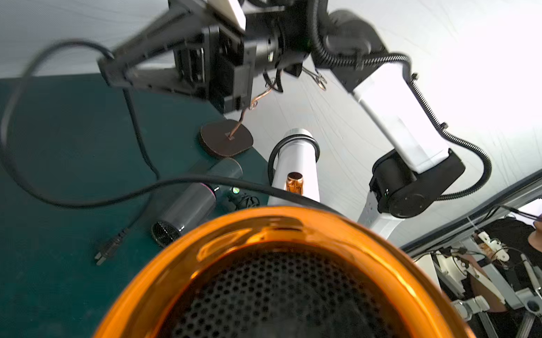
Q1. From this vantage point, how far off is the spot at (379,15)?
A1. 0.613 m.

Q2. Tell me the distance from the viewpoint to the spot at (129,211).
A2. 0.442 m.

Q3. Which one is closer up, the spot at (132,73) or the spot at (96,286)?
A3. The spot at (132,73).

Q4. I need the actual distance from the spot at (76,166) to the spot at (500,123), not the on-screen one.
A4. 0.987 m.

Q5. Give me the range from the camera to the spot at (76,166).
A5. 0.432 m.

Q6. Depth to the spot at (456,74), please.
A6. 0.599 m.

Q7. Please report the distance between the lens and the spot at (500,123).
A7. 0.605 m.

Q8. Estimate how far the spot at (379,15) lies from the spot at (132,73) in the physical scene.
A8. 0.677 m.

